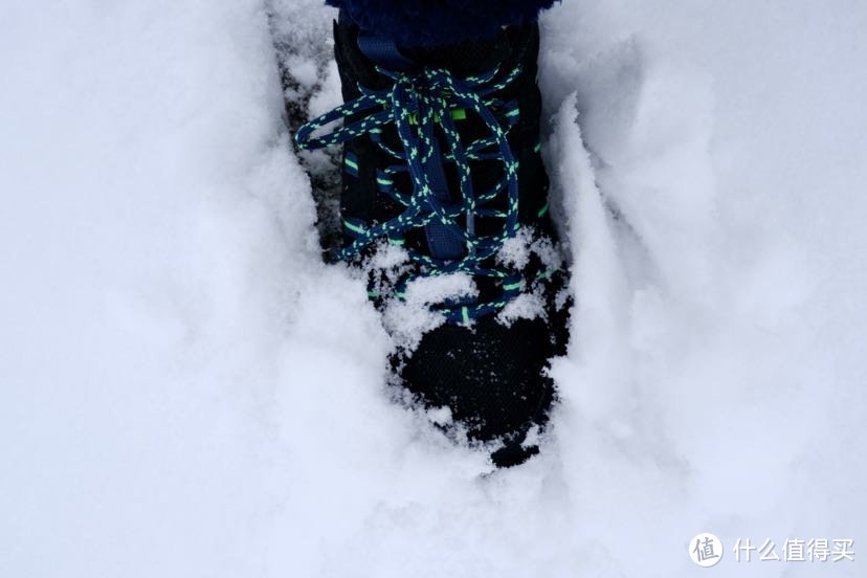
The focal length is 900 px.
Q: will need to grip the hiking shoe at (452, 222), how wide is it
Answer in inches. Just the number.
A: 4.3
Q: need distance the shoelace at (419, 147) to the shoe tongue at (462, 54)
Answer in inches. Just the number.
A: 1.9
Q: i need the depth for the shoelace at (419, 147)
Answer in inches. Just the number.
A: 16.9
Q: What is the depth value of the shoe tongue at (462, 54) in inches? Just the number.
A: 16.1
